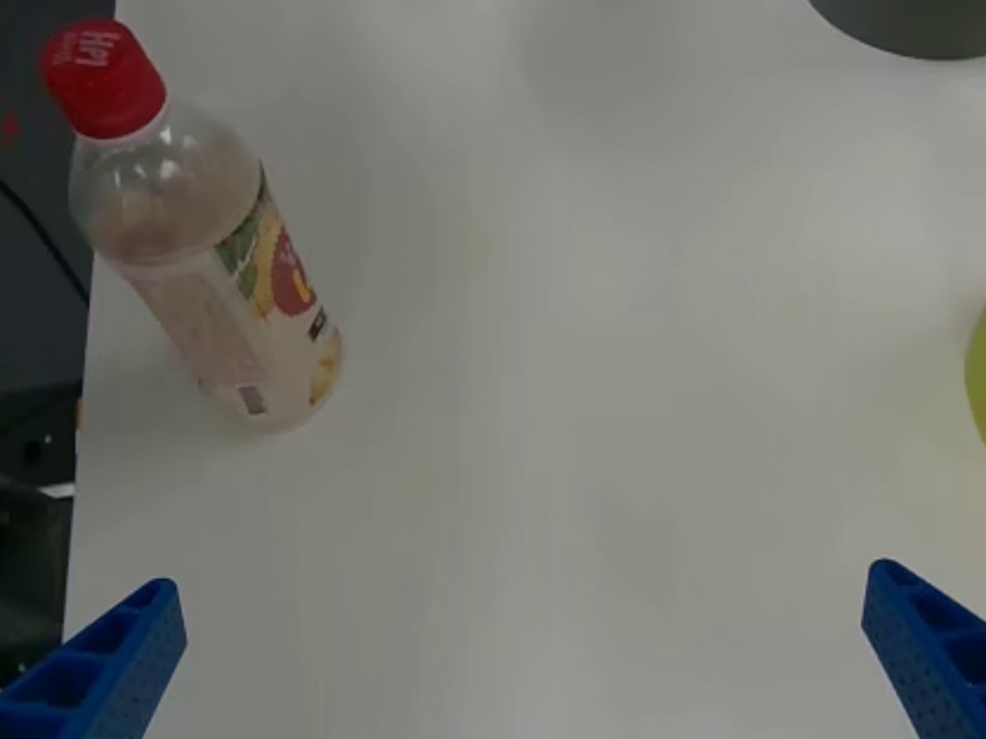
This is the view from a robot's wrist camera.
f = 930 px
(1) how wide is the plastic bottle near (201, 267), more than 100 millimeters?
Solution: no
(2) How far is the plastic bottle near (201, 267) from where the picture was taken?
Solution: around 333 millimeters
